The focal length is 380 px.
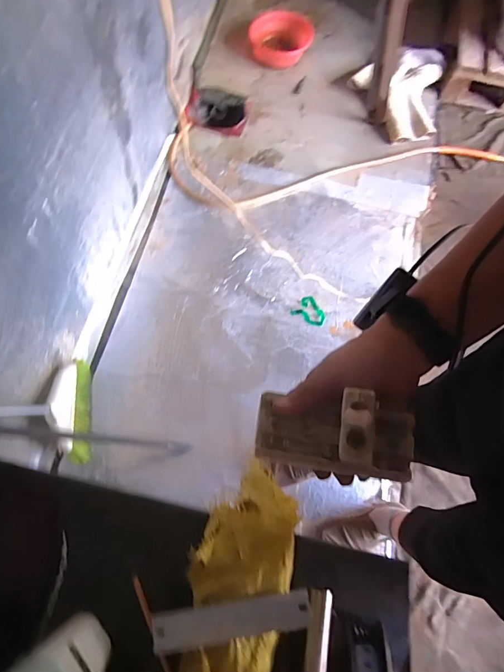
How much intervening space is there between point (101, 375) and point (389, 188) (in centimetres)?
121.1

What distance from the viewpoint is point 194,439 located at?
1.050 m

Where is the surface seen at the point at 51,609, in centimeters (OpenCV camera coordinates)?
(-22.3, 30.5, 38.5)

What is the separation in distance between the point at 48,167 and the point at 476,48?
1.656 m

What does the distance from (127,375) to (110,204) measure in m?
0.502

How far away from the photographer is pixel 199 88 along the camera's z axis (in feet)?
5.360

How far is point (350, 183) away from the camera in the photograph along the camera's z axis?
4.920 feet

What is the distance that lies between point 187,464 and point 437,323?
89.3 cm

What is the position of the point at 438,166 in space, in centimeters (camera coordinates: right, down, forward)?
(67.9, -61.8, 154.7)

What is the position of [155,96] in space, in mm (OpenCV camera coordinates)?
(-320, -772, 1295)

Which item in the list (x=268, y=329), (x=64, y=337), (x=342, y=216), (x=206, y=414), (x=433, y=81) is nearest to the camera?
(x=64, y=337)

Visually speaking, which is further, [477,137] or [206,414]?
[477,137]

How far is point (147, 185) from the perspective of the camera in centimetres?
135.6

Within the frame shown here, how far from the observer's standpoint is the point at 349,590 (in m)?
0.443

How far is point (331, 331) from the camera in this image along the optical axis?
126.5cm

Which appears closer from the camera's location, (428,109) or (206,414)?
(206,414)

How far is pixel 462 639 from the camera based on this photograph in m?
0.946

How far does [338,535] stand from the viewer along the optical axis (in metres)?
0.985

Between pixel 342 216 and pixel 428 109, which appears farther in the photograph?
pixel 428 109

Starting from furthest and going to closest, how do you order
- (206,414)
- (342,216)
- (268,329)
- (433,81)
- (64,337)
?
(433,81)
(342,216)
(268,329)
(206,414)
(64,337)

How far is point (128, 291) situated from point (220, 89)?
3.276ft

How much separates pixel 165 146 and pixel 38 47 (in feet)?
2.380

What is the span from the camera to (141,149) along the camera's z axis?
126.2 cm
